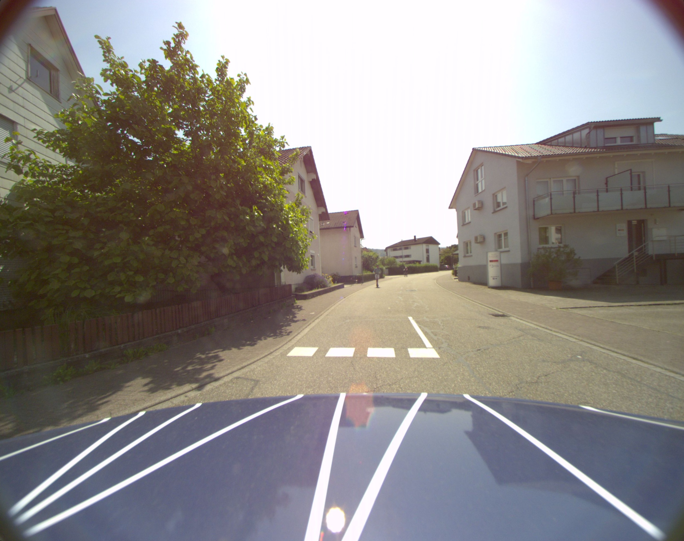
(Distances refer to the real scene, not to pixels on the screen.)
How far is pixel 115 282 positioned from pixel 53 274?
2.04 metres

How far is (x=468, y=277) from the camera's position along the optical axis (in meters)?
20.5

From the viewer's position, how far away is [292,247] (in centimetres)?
789

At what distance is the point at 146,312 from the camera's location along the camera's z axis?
9090 millimetres

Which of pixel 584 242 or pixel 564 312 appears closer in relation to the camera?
pixel 564 312

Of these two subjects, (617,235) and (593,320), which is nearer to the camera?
(593,320)

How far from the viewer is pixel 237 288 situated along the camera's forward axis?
42.0 feet

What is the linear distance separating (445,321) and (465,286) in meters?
12.3

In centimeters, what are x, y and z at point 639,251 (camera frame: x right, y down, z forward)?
(1699, -124, 1378)

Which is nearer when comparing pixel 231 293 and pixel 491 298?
pixel 231 293

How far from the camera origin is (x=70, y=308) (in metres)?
5.98

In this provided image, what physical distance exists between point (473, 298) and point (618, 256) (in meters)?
9.36

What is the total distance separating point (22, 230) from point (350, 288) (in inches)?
716

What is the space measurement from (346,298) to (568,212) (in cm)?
1259

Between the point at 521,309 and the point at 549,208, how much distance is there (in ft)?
25.2

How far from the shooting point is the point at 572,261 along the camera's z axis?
1226cm

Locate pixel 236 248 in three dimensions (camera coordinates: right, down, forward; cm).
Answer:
(-293, -69, 659)

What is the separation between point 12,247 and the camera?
4707mm

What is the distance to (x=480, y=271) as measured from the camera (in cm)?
1845

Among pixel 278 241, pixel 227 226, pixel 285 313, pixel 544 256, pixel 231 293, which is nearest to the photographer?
pixel 227 226

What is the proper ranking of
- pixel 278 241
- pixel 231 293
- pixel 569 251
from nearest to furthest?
pixel 278 241 → pixel 231 293 → pixel 569 251

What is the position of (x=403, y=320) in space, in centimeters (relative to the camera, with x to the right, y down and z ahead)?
(199, 156, 796)

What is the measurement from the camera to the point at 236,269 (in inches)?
272
